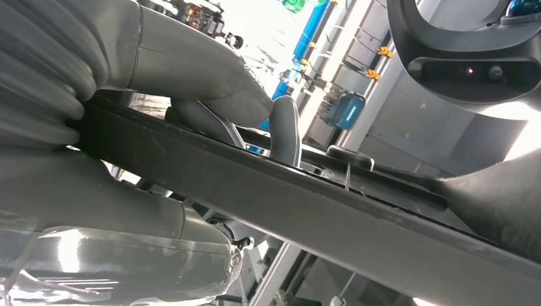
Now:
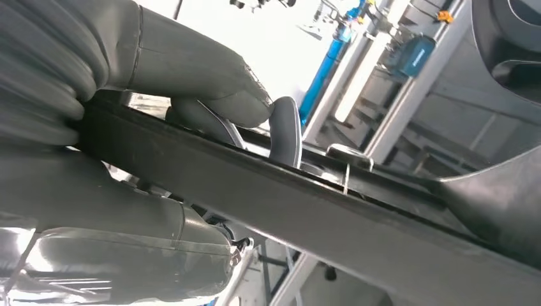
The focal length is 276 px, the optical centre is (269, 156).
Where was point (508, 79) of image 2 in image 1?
[421, 73]
